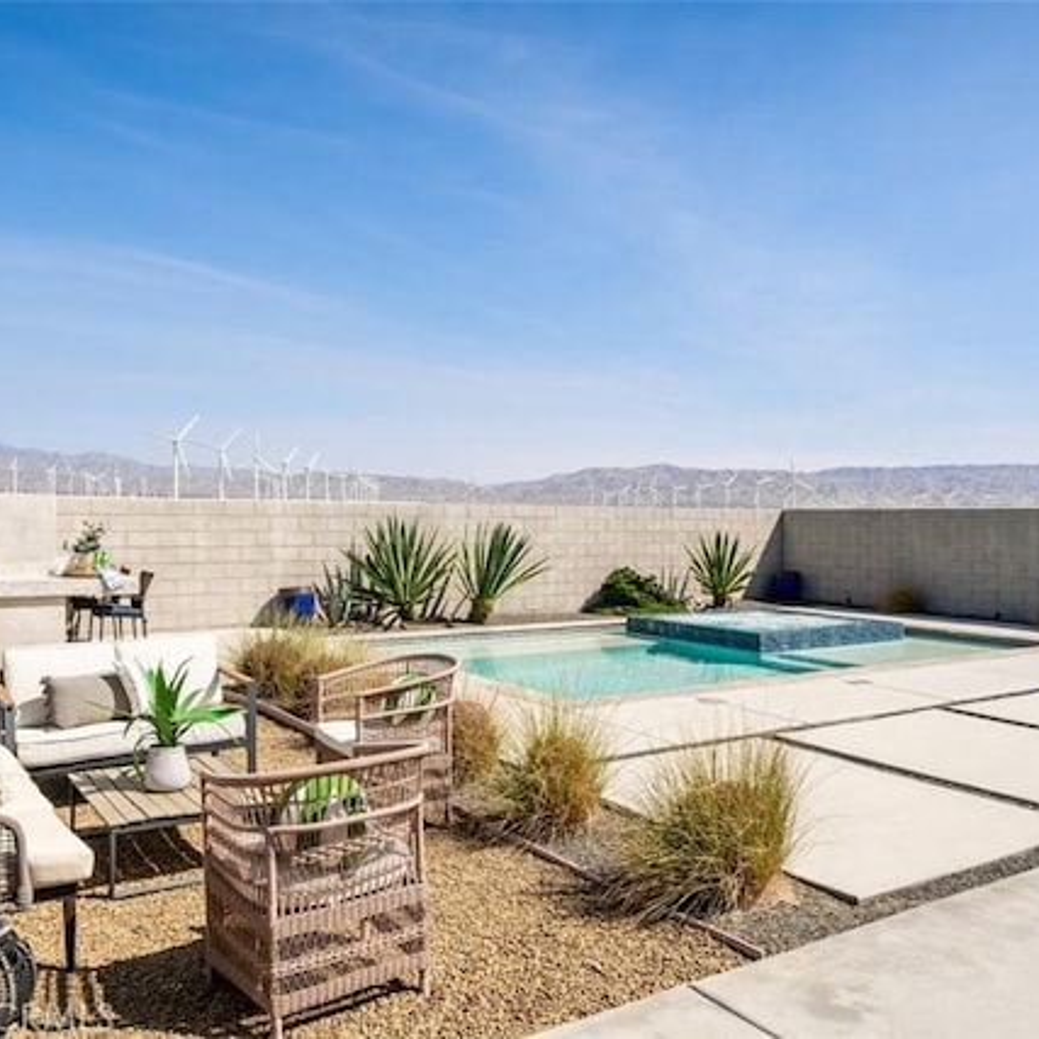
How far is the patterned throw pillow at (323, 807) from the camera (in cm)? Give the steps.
Edge pixels: (280, 810), (367, 810)
Actual span ≈ 29.0 cm
Span in the image = 367 − 280 = 87 px
Focal length ≈ 950 px
Distance = focal length × actual span ÷ span in the image = 950 × 29.0 ÷ 87 = 316.7 cm
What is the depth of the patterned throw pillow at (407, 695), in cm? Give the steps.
Edge pixels: (383, 699), (436, 698)
Actual span ≈ 29.1 cm
Span in the image = √((436 − 383)² + (699 − 698)²) = 53 px
Distance = focal length × actual span ÷ span in the image = 950 × 29.1 ÷ 53 = 521.6 cm
